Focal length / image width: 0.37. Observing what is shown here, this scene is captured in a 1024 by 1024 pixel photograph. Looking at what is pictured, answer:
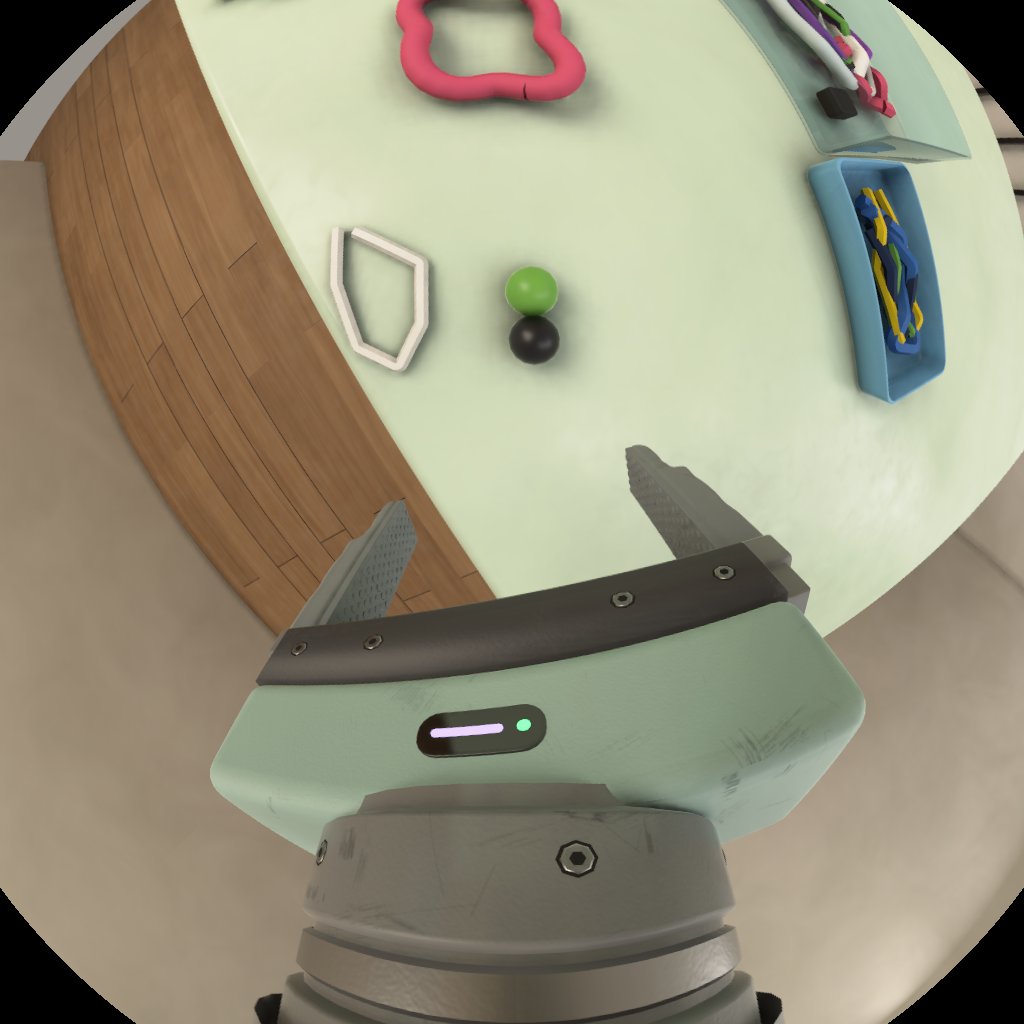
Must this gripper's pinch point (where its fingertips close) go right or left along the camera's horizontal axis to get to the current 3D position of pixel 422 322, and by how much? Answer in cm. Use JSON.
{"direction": "left", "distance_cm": 6.4}

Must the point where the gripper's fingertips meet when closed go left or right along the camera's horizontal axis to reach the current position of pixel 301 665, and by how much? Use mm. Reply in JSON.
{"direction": "left", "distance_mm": 48}

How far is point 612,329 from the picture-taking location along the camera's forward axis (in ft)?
0.835

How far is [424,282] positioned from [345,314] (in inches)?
2.40

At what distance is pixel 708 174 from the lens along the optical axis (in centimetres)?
18.9

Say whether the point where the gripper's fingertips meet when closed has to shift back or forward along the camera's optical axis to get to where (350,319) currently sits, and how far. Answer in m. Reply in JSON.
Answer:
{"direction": "forward", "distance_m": 0.047}

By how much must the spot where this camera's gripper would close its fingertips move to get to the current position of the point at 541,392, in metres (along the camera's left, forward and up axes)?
(-0.020, 0.091, 0.081)

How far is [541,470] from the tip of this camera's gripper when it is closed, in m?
0.125

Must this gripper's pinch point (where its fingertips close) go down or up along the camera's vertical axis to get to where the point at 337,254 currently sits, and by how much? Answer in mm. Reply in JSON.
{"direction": "up", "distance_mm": 173}

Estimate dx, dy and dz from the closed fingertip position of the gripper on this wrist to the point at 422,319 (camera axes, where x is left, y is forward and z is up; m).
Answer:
(0.064, 0.049, 0.124)

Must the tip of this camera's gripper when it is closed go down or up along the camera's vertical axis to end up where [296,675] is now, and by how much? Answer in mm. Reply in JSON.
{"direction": "down", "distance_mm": 42}

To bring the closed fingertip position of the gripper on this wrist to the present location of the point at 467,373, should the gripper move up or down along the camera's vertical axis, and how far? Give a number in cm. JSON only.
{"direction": "up", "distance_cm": 9.4}

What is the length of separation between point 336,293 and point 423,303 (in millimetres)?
65

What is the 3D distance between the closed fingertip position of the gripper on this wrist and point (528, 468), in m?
0.123

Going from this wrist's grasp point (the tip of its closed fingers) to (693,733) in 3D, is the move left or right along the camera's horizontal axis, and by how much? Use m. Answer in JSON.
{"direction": "right", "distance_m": 0.020}

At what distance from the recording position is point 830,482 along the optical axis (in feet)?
1.058

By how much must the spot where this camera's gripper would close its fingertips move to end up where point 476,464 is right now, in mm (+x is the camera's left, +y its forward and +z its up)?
(30, 116, 30)

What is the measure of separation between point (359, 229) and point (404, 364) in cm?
10.9

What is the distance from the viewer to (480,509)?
320 mm

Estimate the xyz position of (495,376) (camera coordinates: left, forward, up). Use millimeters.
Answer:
(12, 269, 100)
